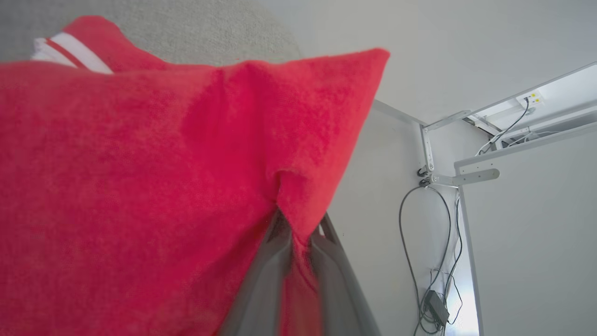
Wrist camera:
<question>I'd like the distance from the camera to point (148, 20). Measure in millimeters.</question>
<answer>About 192 millimeters.</answer>
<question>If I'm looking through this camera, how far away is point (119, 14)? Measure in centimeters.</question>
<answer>Roughly 17.8 centimeters from the viewpoint.</answer>
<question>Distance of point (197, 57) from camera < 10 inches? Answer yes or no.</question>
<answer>yes</answer>
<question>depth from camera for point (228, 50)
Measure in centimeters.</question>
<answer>23.7 centimeters.</answer>
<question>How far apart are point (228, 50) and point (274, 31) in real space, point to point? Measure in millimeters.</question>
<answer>I get 93 millimeters.</answer>
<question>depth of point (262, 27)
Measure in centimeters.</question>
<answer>28.6 centimeters or so.</answer>
